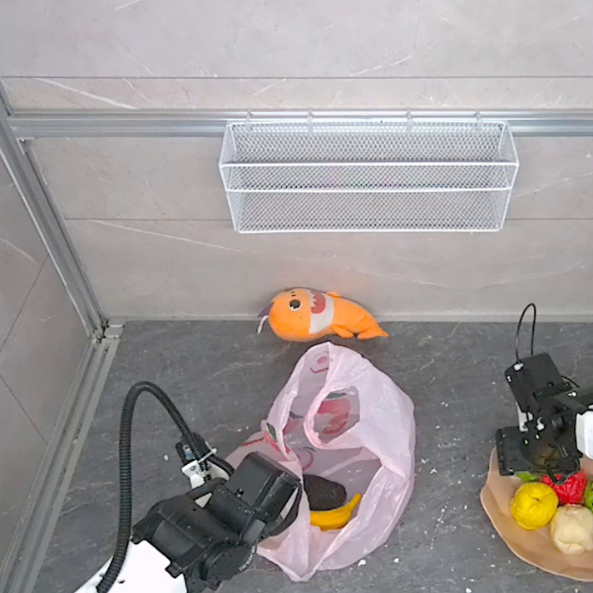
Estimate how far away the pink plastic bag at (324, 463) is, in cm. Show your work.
Edge pixels: (285, 570), (363, 356)
True size ~ 30.6 cm
Apparent size = sqrt((363 - 285)**2 + (570 - 356)**2) = 228 px
Focal length ~ 610 px
Depth = focal length * true size / apparent size = 610 * 30.6 / 228 = 81.9 cm
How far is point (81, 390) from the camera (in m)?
1.177
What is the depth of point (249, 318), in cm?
123.7
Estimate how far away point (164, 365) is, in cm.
116.0
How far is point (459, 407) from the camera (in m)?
1.098
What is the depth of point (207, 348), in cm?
118.9
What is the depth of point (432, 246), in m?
1.135
